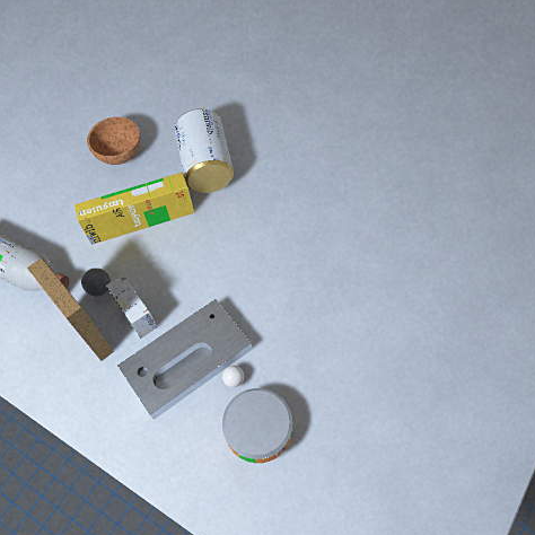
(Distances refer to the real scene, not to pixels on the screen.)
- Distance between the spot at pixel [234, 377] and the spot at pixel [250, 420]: 6 cm
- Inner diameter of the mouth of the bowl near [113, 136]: 8 cm
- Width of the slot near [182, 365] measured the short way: 3 cm
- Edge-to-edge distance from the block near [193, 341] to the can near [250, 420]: 5 cm
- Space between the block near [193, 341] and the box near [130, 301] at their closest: 2 cm
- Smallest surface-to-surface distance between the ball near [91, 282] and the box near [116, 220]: 6 cm
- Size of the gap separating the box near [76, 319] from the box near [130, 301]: 4 cm
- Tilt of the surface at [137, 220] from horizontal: 90 degrees
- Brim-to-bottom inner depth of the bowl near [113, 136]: 3 cm
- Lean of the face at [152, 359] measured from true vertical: 90 degrees
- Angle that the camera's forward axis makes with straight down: 29 degrees
